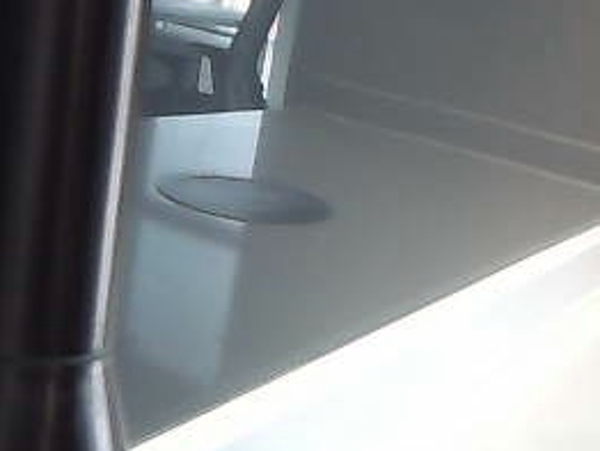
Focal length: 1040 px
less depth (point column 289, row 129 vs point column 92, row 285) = Point column 92, row 285
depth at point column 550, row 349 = 70.2 cm
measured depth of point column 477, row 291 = 61.9 cm
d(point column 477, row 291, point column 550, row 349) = 11.6 cm
